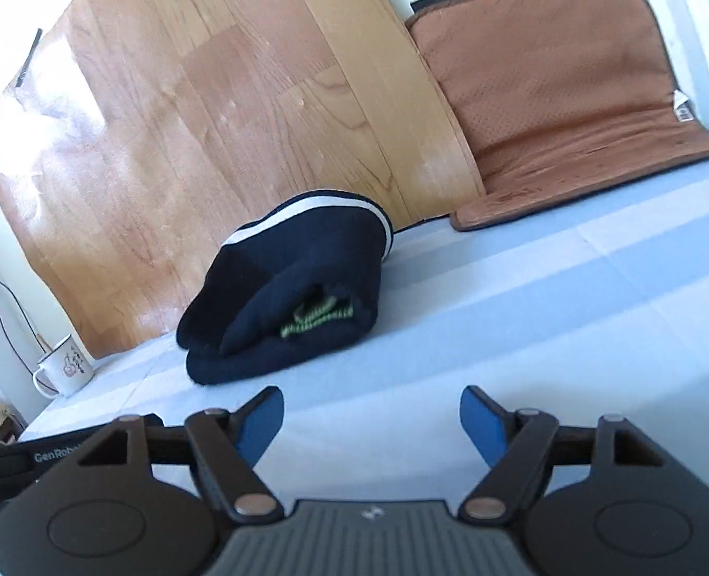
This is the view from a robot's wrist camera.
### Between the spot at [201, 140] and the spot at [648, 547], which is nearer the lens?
spot at [648, 547]

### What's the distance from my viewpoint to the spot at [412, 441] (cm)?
14.1

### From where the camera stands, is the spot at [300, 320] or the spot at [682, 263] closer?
spot at [682, 263]

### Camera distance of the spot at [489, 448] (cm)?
9.7

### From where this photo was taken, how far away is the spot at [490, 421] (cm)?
9.9

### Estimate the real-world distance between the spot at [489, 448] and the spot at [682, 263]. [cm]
14.8

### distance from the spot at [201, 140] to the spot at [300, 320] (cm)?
33.7

